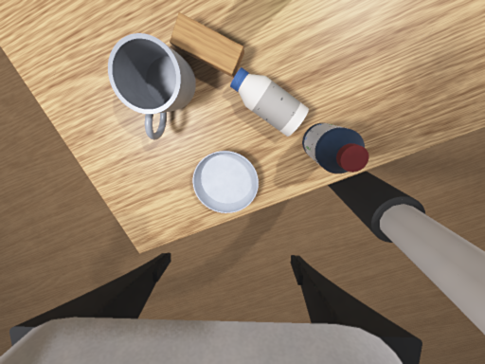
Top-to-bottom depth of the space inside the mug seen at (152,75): 0.085 m
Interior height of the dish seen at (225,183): 0.020 m
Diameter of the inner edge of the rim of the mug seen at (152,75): 0.076 m
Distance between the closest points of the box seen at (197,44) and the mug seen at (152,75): 0.006 m
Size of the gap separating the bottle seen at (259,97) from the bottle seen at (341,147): 0.025 m
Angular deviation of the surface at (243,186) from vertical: 90°
